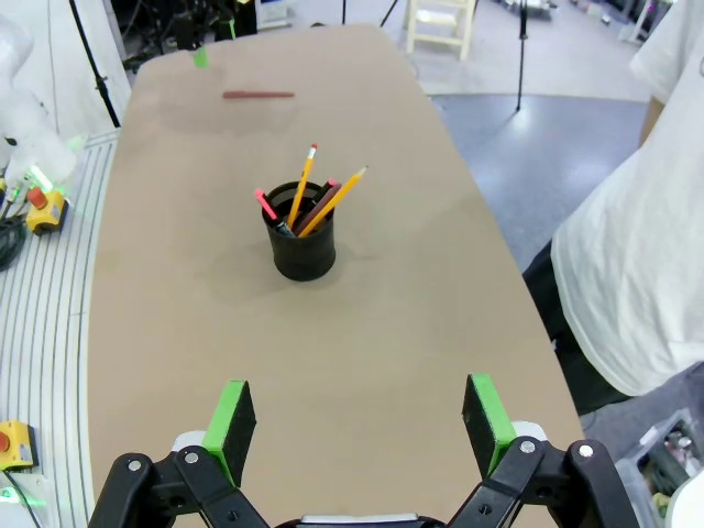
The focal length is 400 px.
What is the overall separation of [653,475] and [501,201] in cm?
141.3

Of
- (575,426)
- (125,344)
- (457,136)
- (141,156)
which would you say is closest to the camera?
(575,426)

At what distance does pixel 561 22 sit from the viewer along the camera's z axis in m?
3.140

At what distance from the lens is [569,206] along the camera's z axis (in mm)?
1849

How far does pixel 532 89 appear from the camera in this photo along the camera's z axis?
236.5cm

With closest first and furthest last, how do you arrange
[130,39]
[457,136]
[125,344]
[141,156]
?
[125,344] < [141,156] < [457,136] < [130,39]

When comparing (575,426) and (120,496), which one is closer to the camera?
(120,496)

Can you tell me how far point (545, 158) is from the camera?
6.632ft

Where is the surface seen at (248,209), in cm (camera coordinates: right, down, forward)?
(-15.1, -9.3, 56.6)

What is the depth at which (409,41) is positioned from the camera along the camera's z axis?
2446 millimetres

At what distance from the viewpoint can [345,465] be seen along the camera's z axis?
39.8cm

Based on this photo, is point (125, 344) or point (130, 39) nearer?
point (125, 344)

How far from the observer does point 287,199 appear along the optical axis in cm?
46.9

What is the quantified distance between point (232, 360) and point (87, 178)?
0.666m

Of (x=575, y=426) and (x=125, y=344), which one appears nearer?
(x=575, y=426)

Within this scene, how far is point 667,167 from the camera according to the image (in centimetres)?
39.7

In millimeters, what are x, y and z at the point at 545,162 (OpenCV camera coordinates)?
(1083, -620, 2003)

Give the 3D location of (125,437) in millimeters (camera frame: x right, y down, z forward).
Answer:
(-270, 196, 397)

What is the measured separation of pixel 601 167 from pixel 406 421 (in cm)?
229.6

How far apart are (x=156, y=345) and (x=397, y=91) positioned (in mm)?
613

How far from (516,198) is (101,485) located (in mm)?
1962

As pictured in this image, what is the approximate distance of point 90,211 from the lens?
732 millimetres

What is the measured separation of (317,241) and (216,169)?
0.271 meters
